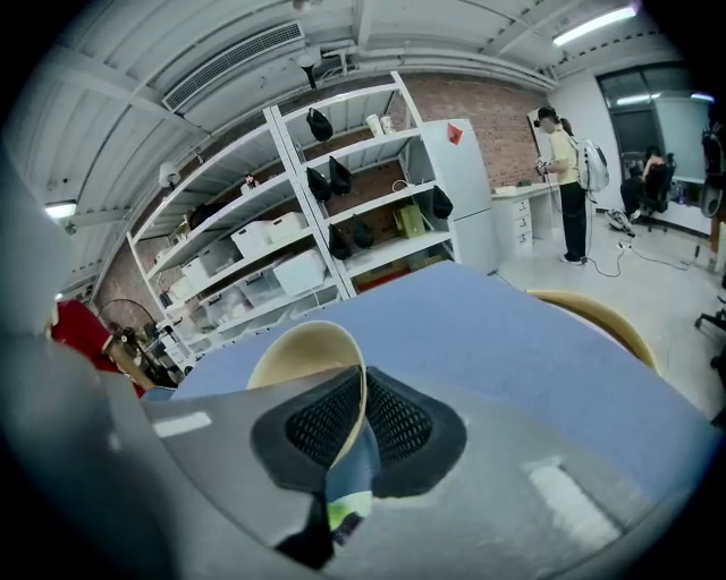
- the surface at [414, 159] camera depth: 4 ft.
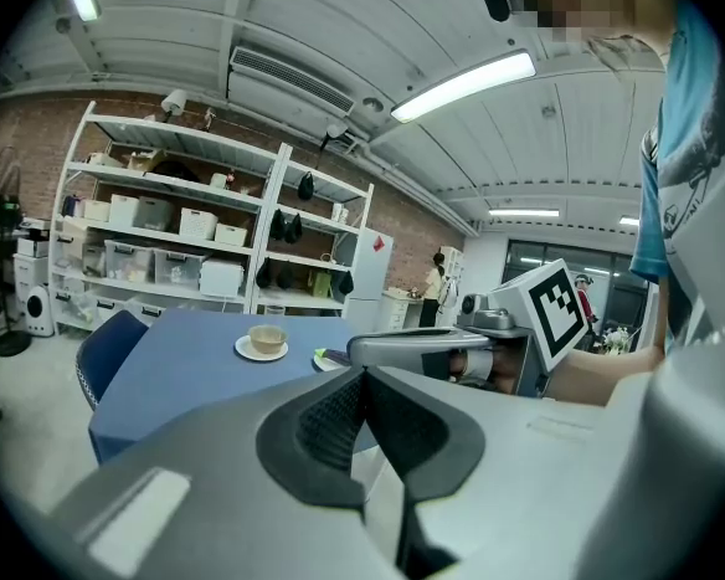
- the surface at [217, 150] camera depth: 4 ft.
